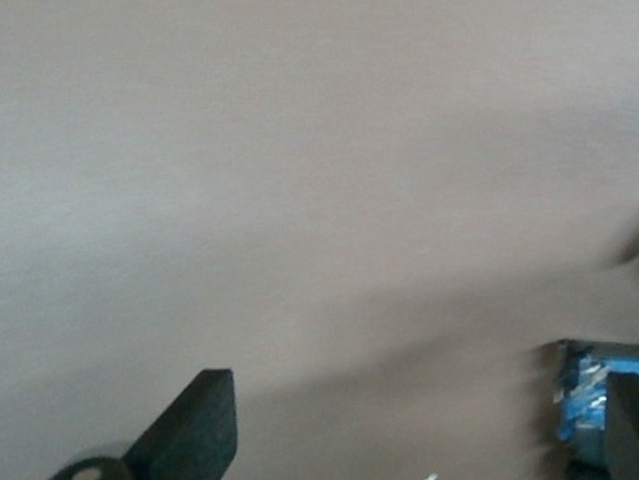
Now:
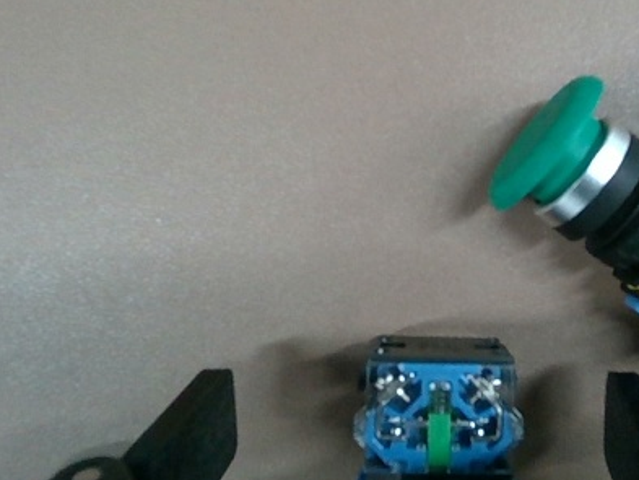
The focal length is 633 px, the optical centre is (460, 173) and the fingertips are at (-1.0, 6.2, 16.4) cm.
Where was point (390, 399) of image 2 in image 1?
[597, 381]
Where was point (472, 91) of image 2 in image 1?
[632, 182]
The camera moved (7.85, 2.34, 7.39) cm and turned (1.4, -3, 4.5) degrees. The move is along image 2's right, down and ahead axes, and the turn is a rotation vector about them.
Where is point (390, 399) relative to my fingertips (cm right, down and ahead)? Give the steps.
In image 1: (597, 381)
Lens distortion: small
Without the rotation = (597, 381) rotated by (-1.4, 3, -4.5) degrees = (650, 388)
Parallax in x = 650 - 390 = 260 px
Pixels from centre = 650 - 460 = 190 px
Depth = (focal length * move right - pixels from centre * move ahead) / parallax = (633 * 7.85 - 190 * 7.39) / 260 = (4969.05 - 1404.1) / 260 = 3564.95 / 260 = 13.7 cm
Right of the camera = (x - centre x) * depth / focal length = (390 - 460) * 13.7 / 633 = -1.5 cm
Down from the camera = (y - centre y) * depth / focal length = (399 - 173) * 13.7 / 633 = 4.9 cm
From the fingertips = (right, down, depth) - fingertips = (-1.5, 4.9, 13.7) - (-1.0, 6.2, 16.4) = (-0.5, -1.3, -2.7) cm
Between the fingers? maybe
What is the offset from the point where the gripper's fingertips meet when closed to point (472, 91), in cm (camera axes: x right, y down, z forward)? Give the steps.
In image 1: (632, 182)
Lens distortion: small
Without the rotation = (632, 182) rotated by (-1.4, 3, -4.5) degrees = (669, 183)
Parallax in x = 669 - 472 = 197 px
Pixels from centre = 669 - 460 = 209 px
Depth = (focal length * move right - pixels from centre * move ahead) / parallax = (633 * 7.85 - 209 * 7.39) / 197 = (4969.05 - 1544.51) / 197 = 3424.54 / 197 = 17.4 cm
Right of the camera = (x - centre x) * depth / focal length = (472 - 460) * 17.4 / 633 = 0.3 cm
Down from the camera = (y - centre y) * depth / focal length = (91 - 173) * 17.4 / 633 = -2.3 cm
From the fingertips = (right, down, depth) - fingertips = (0.3, -2.3, 17.4) - (-1.0, 6.2, 16.4) = (1.3, -8.5, 1.0) cm
Between the fingers? no
